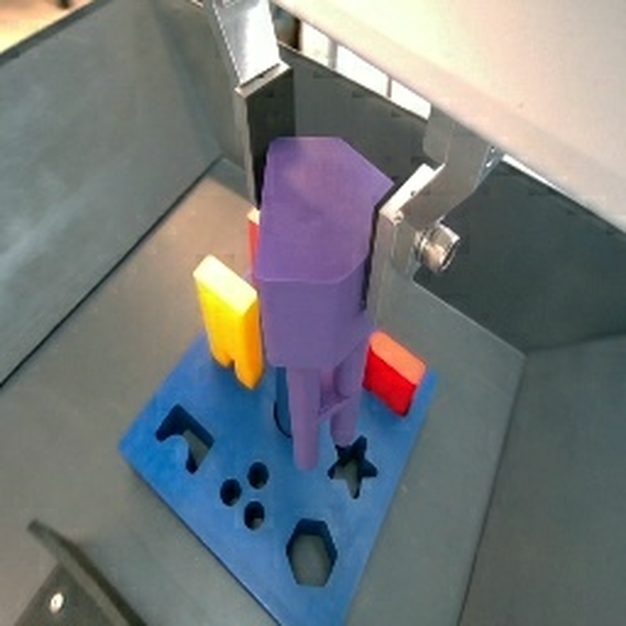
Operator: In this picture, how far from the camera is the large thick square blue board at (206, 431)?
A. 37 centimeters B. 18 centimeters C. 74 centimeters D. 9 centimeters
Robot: A.
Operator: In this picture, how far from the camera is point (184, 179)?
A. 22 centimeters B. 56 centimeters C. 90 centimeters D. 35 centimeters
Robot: B.
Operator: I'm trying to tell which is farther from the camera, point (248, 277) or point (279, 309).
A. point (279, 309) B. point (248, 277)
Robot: B.
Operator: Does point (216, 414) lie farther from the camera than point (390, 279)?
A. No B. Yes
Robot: B.
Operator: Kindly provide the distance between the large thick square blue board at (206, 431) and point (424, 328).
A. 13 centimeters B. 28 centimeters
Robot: B.
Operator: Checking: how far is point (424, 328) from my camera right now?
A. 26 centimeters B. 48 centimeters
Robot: B.
